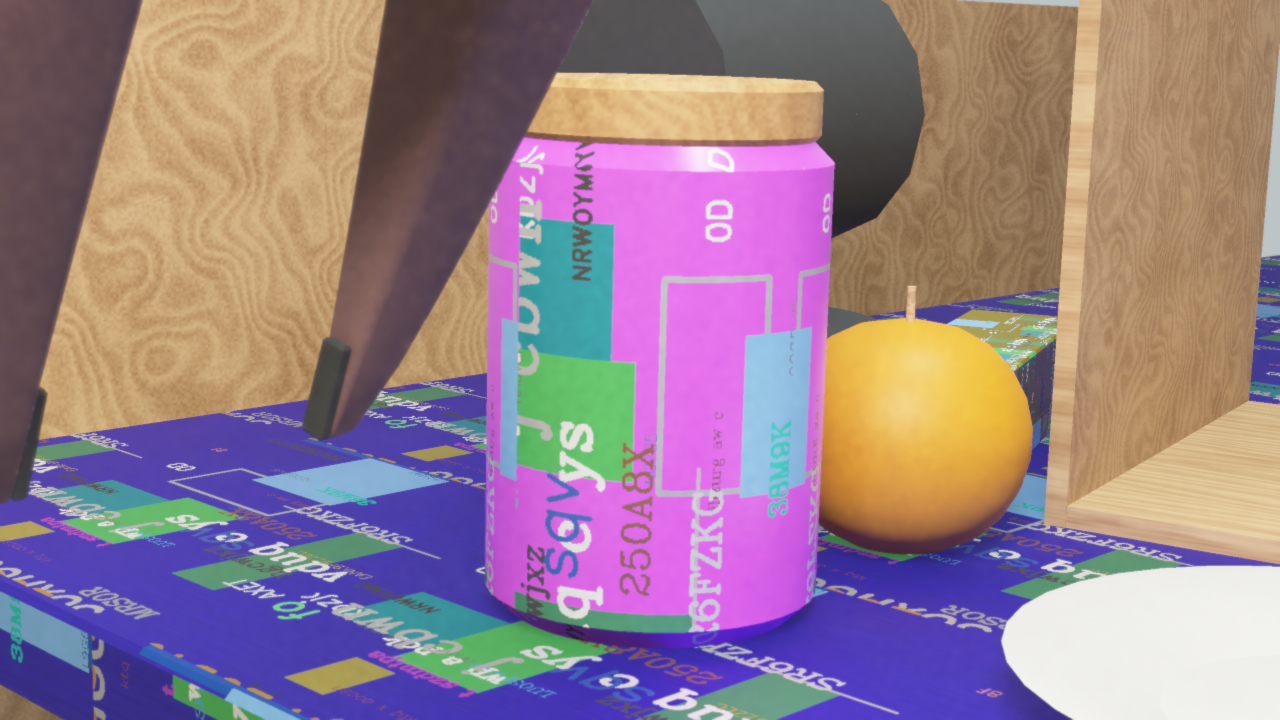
Check if the jar seen at (659, 359) is closer to camera than the surface at (1120, 458).
A) Yes
B) No
Answer: A
Tell me the distance from the viewpoint to the surface at (906, 347).
A) 26.8 cm
B) 50.9 cm
Answer: B
Can you tell how far the surface at (106, 54) is from the camera?
A) 2.2 cm
B) 4.6 cm
C) 20.4 cm
D) 9.6 cm
Answer: C
